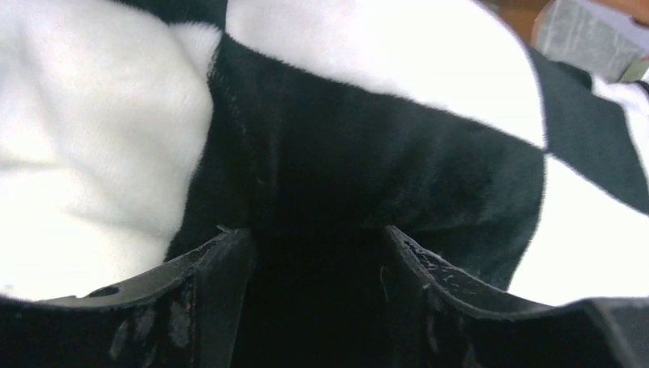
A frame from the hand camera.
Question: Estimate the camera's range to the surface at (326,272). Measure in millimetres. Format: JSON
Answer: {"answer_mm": 145}

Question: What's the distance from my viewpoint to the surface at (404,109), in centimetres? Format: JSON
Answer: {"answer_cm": 13.7}

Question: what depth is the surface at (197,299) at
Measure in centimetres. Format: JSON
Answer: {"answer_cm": 9.0}

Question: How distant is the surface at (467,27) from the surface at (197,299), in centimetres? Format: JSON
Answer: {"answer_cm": 15.6}

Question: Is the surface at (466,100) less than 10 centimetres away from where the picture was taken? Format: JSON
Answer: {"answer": false}

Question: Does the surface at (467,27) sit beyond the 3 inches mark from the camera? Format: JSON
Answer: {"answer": true}

